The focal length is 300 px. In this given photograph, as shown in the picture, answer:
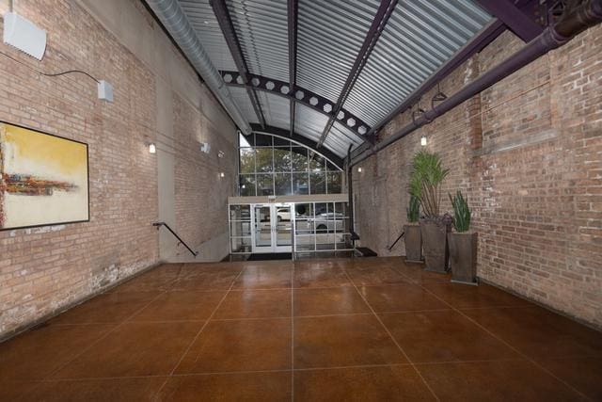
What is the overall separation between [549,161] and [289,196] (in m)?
9.89

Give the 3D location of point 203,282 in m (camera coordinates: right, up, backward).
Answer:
(-1.49, -1.25, -4.63)

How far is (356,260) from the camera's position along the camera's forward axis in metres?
5.88

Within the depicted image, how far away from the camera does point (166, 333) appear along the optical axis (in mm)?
2863

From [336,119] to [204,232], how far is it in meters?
5.13

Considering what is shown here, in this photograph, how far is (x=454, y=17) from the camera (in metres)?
4.03

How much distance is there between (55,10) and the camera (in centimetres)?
345

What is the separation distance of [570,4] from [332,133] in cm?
1006

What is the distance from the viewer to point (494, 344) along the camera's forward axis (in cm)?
252

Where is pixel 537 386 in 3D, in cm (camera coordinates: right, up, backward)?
(154, -120, -196)

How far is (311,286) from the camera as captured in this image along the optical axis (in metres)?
4.29

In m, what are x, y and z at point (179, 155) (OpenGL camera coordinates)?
(-2.89, 1.07, -7.17)

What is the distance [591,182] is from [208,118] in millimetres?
9399

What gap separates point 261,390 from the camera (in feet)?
6.53

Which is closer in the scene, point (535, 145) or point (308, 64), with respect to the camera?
point (535, 145)

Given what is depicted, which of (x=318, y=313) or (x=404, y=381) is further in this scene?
(x=318, y=313)

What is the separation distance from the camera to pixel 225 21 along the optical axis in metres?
5.07

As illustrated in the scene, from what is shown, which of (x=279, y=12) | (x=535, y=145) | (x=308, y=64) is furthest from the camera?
(x=308, y=64)

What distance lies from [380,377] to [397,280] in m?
2.55

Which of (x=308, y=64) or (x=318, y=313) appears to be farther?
(x=308, y=64)

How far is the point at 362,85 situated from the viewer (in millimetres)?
7090

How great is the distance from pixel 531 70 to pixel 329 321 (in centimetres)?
355

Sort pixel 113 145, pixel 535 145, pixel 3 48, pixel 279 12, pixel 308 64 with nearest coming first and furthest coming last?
pixel 3 48
pixel 535 145
pixel 113 145
pixel 279 12
pixel 308 64
